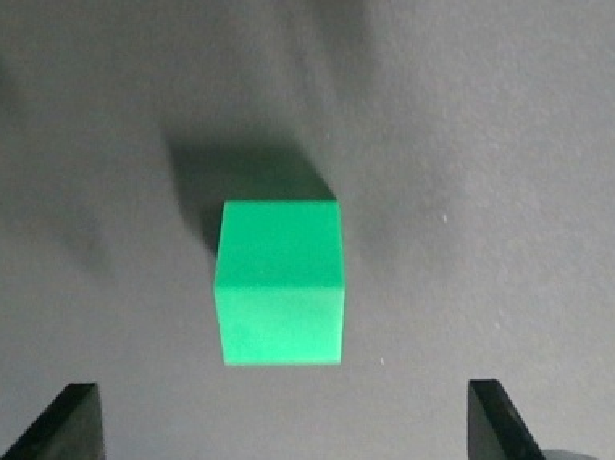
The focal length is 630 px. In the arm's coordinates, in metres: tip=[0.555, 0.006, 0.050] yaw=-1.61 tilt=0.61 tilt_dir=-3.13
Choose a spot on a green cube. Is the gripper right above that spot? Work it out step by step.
Green cube: pixel (280, 283)
Where the gripper would land: (287, 361)
Error right in the image ≈ 0.000 m
Error up in the image ≈ 0.029 m
Image right, in the arm's axes = (cos(yaw), sin(yaw)) = (cos(-1.61), sin(-1.61)) = (-0.039, -0.999)
Image up, in the arm's axes = (-sin(yaw), cos(yaw)) = (0.999, -0.039)
Move = error right * image right + error up * image up = 0.000 * (-0.039, -0.999) + 0.029 * (0.999, -0.039) = (0.029, -0.001) m
Goal = tip + move = (0.555, 0.006) + (0.029, -0.001) = (0.584, 0.005) m
Length of the move = sqrt(0.029^2 + (-0.001)^2) = 0.029 m
Lined up (within 0.02 m)? 0.029 >= 0.02, so no
